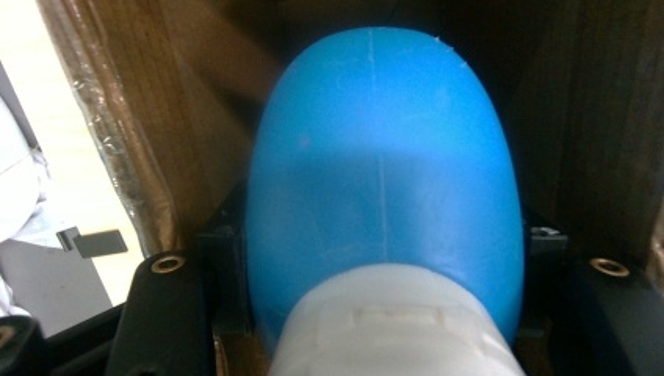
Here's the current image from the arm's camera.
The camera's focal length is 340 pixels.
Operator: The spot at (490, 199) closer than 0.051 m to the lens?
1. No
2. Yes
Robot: 1
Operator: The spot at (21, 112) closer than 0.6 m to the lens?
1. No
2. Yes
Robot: 1
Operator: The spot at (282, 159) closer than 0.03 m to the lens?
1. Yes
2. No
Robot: 2
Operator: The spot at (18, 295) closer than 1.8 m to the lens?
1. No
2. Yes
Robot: 2
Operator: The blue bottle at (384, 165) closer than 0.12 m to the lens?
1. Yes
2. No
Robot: 1
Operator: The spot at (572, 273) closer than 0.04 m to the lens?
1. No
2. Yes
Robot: 1
